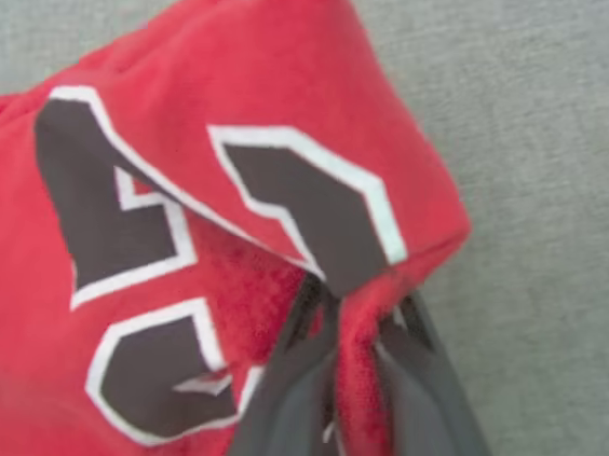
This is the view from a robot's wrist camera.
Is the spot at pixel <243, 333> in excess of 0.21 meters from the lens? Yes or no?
No
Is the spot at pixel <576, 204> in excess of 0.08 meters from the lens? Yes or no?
Yes
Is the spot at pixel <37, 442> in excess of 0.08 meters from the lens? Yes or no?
Yes
